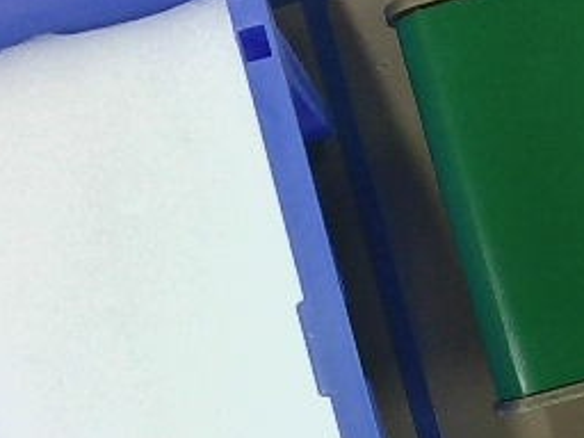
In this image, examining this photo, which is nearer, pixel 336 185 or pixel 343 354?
pixel 343 354

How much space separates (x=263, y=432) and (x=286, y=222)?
0.131 m

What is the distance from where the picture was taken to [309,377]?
42.8cm

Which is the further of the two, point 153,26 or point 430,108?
point 153,26

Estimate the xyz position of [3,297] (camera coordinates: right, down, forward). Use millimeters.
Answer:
(-115, 33, 451)

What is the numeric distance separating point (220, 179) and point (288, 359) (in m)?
0.078

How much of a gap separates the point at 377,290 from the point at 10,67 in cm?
17.4

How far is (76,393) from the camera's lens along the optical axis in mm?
443

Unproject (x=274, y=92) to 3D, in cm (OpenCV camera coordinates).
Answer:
(-0.5, -3.8, 33.3)

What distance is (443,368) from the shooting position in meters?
0.451

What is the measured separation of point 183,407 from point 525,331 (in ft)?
0.475

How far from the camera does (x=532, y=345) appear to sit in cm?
37.9

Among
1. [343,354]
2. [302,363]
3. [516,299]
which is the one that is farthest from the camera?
[302,363]

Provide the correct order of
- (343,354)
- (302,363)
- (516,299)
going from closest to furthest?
(343,354) < (516,299) < (302,363)

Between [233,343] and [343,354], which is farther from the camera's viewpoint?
[233,343]

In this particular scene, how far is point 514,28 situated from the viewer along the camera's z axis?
1.277ft

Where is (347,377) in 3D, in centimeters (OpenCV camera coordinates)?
(1.7, 4.9, 32.6)

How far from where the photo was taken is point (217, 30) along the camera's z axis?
449 mm

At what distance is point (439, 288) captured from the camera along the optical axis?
1.491 feet

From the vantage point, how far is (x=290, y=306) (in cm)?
43.3

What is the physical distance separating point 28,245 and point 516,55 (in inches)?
8.28

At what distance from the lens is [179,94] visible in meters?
0.449

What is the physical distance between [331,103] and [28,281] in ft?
0.477
